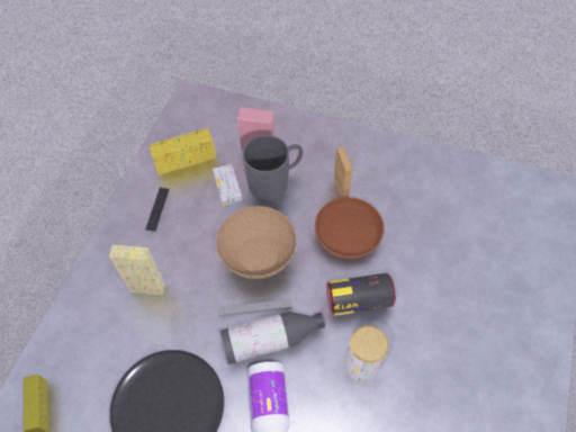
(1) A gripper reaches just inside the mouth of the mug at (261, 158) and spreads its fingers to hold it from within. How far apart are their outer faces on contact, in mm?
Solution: 89
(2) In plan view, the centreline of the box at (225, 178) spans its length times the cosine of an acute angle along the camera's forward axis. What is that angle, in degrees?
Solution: 16
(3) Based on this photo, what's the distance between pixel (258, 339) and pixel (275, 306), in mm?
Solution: 100
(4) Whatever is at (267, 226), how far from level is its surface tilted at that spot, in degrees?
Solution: 49
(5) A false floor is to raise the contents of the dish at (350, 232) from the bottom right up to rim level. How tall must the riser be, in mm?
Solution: 23
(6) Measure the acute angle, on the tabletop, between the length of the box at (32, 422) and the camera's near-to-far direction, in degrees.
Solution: 12
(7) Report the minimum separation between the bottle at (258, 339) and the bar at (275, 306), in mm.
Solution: 23
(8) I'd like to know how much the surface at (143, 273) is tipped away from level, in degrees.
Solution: 90
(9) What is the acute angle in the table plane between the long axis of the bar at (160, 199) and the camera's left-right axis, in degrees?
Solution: 80
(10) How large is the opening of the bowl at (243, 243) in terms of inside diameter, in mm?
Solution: 155
